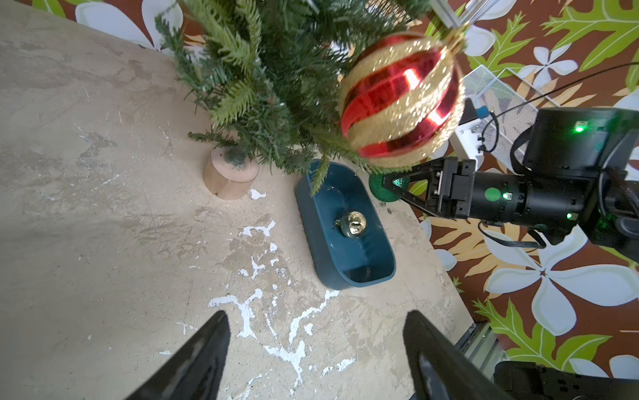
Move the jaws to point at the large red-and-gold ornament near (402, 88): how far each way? right 4.5 centimeters, then up 8.3 centimeters
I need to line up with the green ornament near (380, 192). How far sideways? right 9.1 centimeters
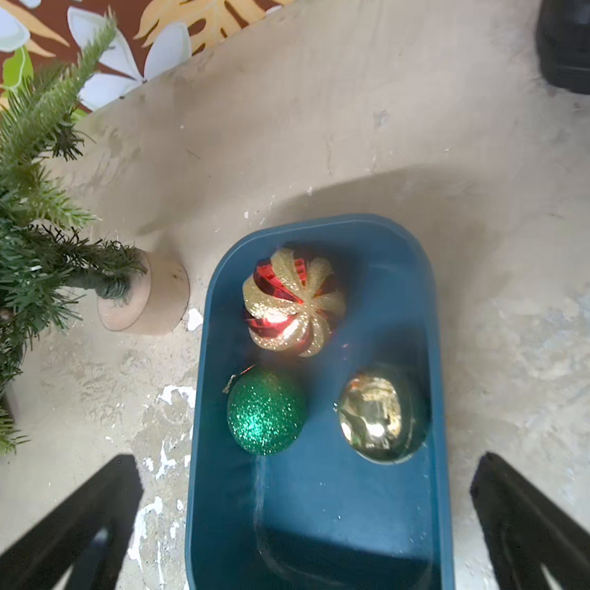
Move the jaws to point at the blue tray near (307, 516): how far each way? right 0.1 centimeters, then down 18.0 centimeters
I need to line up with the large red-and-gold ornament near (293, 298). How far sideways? left 0.8 centimeters
